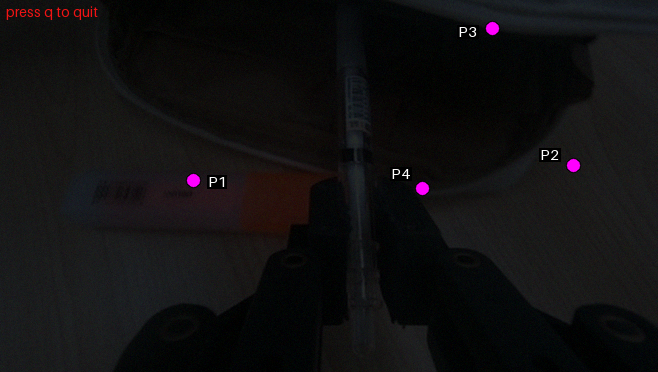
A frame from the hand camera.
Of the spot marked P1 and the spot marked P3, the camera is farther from the spot marked P1.
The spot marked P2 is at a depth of 144 mm.
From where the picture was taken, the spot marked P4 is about 133 mm away.
